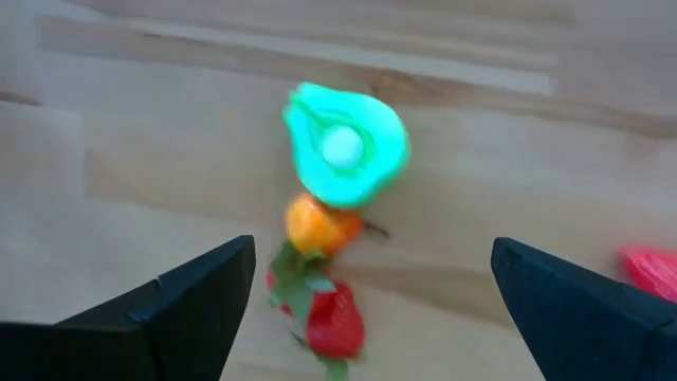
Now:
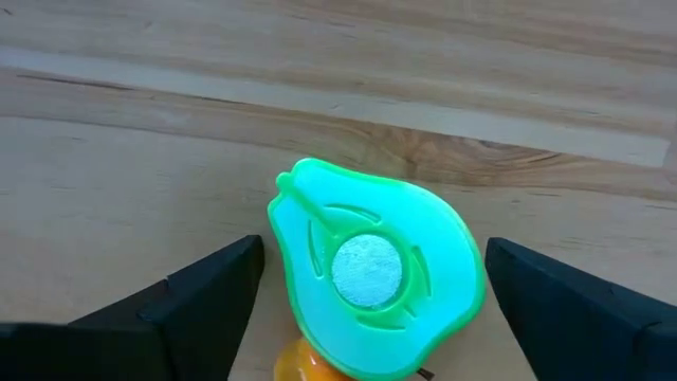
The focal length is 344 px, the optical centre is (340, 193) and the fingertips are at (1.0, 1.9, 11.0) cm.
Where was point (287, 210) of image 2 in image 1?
[296, 114]
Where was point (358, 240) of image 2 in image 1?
[337, 130]
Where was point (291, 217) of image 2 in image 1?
[298, 118]
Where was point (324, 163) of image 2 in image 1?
[317, 86]
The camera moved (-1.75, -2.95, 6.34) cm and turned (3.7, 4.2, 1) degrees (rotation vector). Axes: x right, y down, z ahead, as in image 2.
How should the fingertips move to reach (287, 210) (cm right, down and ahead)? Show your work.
In image 1: (296, 114)
Lens distortion: small
Without the rotation = (296, 114) rotated by (-3.7, -4.2, -1) degrees = (270, 137)
Parallax in y = 137 - 210 = -73 px
Pixels from centre = 137 - 193 = -56 px
Depth = (focal length × move down - pixels from centre × move ahead) / parallax = (344 × (-2.95) - (-56) × 6.34) / (-73) = (-1014.8 - (-355.04)) / (-73) = -659.76 / (-73) = 9.0 cm
Right of the camera = (x - centre x) × depth / focal length = (287 - 340) × 9.0 / 344 = -1.4 cm
Down from the camera = (y - centre y) × depth / focal length = (210 - 193) × 9.0 / 344 = 0.4 cm
From the fingertips = (right, down, depth) - fingertips = (-1.4, 0.4, 9.0) - (1.0, 1.9, 11.0) = (-2.4, -1.5, -2.0) cm
Between the fingers? no
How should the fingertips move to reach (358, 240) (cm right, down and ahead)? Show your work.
In image 1: (337, 130)
Lens distortion: small
Without the rotation = (337, 130) rotated by (-3.7, -4.2, -1) degrees = (311, 153)
Parallax in y = 153 - 240 = -87 px
Pixels from centre = 153 - 193 = -40 px
Depth = (focal length × move down - pixels from centre × move ahead) / parallax = (344 × (-2.95) - (-40) × 6.34) / (-87) = (-1014.8 - (-253.6)) / (-87) = -761.2 / (-87) = 8.7 cm
Right of the camera = (x - centre x) × depth / focal length = (358 - 340) × 8.7 / 344 = 0.5 cm
Down from the camera = (y - centre y) × depth / focal length = (240 - 193) × 8.7 / 344 = 1.2 cm
From the fingertips = (right, down, depth) - fingertips = (0.5, 1.2, 8.7) - (1.0, 1.9, 11.0) = (-0.5, -0.7, -2.3) cm
Between the fingers? maybe
